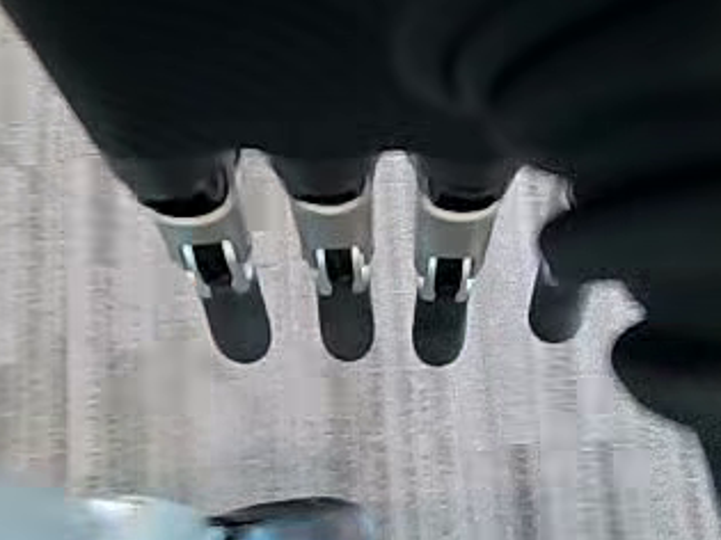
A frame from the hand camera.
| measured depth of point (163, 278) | 61 cm |
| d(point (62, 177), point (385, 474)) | 39 cm |
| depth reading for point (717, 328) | 6 cm |
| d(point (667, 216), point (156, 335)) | 57 cm |
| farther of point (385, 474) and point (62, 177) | Point (62, 177) |
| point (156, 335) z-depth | 59 cm |
